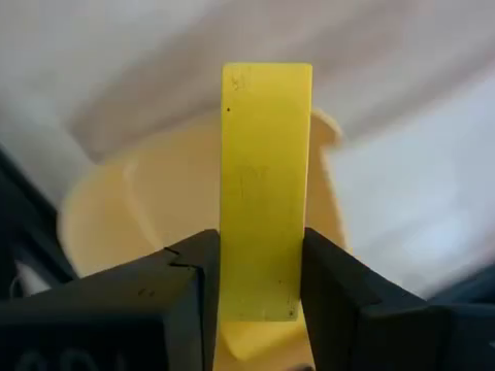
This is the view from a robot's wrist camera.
Input: What is the real-world size of the yellow bar block at its longest?
Options: 7 cm | 2 cm | 4 cm | 1 cm
Output: 7 cm
Input: To pick up the yellow bar block, how wide is it across? Roughly is fine.
Output: 2 cm
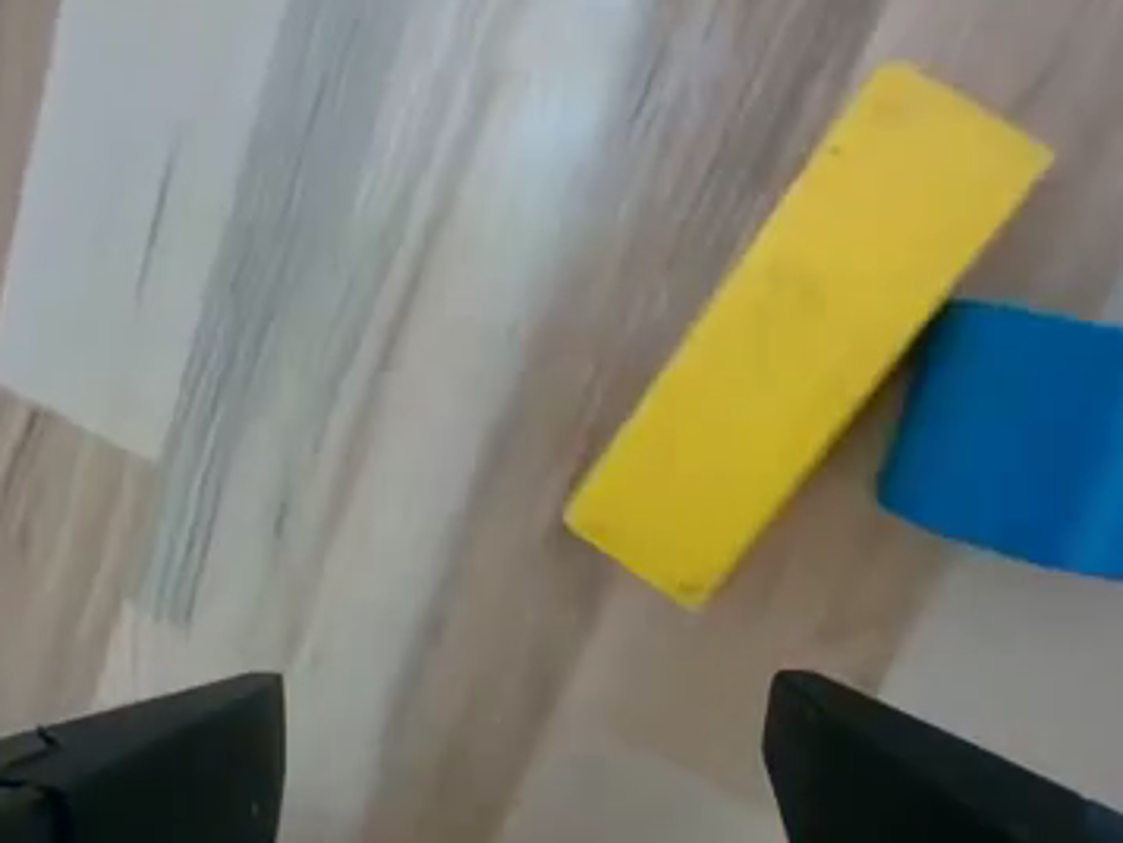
Input: What is the real-world size of the yellow block at (916, 177) at its longest?
Options: 4 cm | 2 cm | 8 cm | 1 cm
Output: 8 cm
